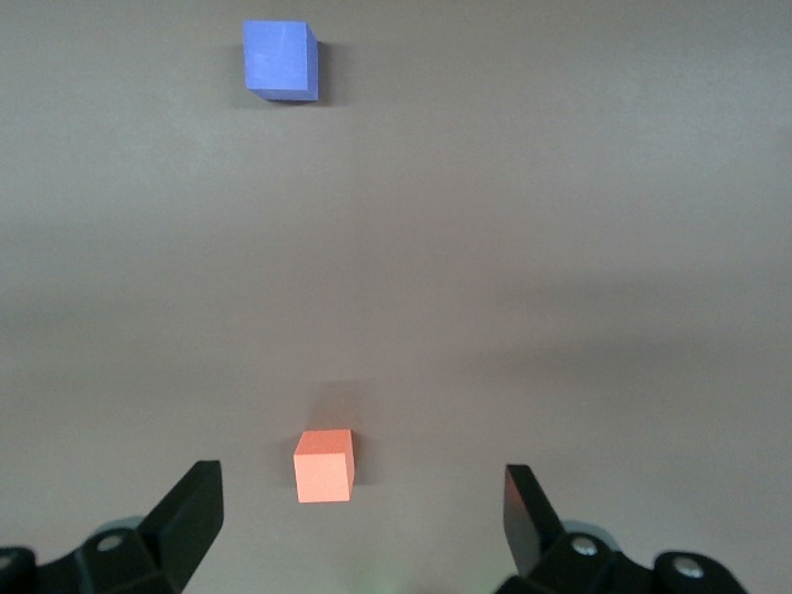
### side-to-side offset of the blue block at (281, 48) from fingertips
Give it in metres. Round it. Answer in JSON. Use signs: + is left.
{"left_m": 0.10}

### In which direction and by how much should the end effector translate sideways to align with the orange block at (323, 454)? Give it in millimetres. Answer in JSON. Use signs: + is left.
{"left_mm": 73}

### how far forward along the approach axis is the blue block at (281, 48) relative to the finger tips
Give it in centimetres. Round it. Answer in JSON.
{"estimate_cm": 32}

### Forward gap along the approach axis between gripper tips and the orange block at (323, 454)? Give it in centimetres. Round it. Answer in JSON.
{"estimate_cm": 37}

